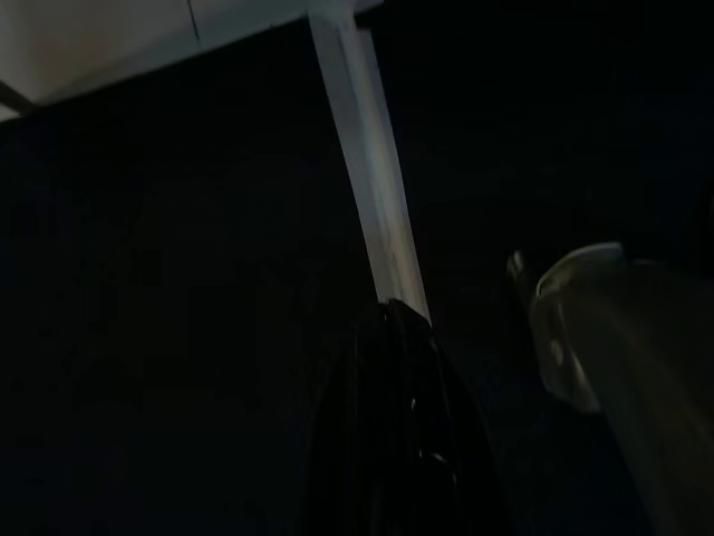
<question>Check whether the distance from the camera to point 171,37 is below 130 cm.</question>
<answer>yes</answer>
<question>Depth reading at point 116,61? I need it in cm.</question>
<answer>61.2 cm</answer>
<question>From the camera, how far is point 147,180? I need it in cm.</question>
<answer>61.1 cm</answer>
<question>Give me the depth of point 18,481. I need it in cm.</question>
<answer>68.8 cm</answer>
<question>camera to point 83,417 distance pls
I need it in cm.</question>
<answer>66.2 cm</answer>
